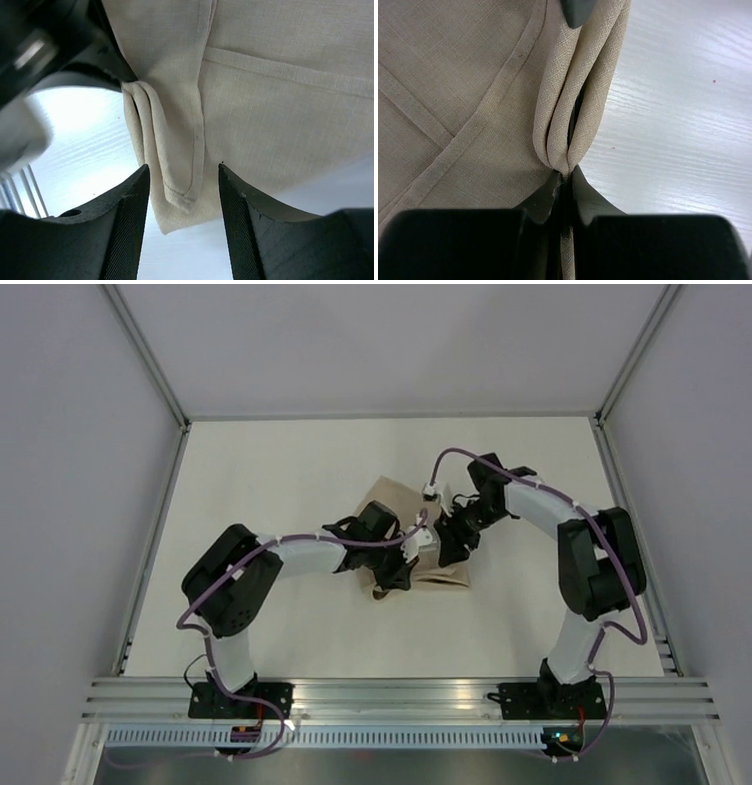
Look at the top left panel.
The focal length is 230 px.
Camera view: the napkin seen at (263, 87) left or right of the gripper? right
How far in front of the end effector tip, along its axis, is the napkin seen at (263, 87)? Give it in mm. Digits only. 59
